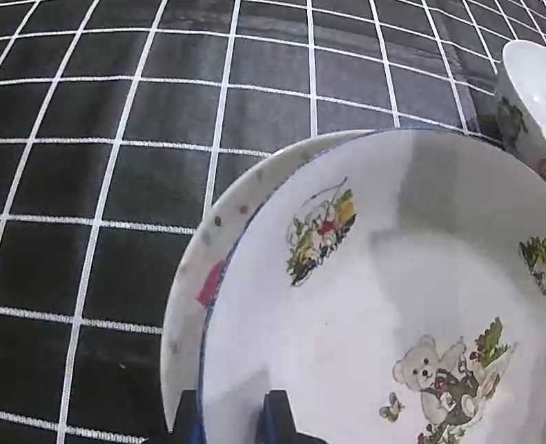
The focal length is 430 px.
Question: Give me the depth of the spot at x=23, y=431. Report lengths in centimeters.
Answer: Approx. 14.2 cm

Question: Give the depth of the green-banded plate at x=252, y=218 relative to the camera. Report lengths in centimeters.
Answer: Not found

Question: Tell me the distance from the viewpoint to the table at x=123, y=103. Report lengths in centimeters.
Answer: Approx. 22.7 cm

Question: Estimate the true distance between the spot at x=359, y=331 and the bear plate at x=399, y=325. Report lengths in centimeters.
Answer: Approx. 1.9 cm

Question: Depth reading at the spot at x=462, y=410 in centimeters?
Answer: Approx. 15.6 cm

